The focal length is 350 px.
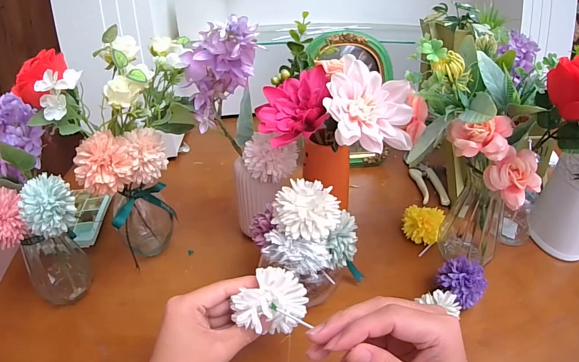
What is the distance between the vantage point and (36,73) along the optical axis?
0.26 m

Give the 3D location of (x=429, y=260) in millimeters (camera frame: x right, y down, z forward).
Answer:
(189, 105, 435)

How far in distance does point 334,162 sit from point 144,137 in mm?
222

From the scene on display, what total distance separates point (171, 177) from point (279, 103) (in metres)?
0.34

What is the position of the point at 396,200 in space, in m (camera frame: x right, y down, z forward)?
(0.175, 0.031, 0.550)

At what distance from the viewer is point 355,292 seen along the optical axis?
1.317ft

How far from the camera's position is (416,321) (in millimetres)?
190

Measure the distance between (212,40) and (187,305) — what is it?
24.2 cm

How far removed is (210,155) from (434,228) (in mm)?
430

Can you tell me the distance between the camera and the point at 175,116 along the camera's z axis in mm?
368

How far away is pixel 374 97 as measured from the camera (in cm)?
33.9

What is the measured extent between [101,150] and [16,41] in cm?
72.3

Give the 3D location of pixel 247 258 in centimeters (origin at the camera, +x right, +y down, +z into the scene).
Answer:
(-5.5, 10.3, 45.5)

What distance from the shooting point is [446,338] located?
0.614 ft

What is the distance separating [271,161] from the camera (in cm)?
39.3

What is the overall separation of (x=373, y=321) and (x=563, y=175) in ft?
1.34

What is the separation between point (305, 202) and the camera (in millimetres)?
324

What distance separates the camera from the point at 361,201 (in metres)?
0.55
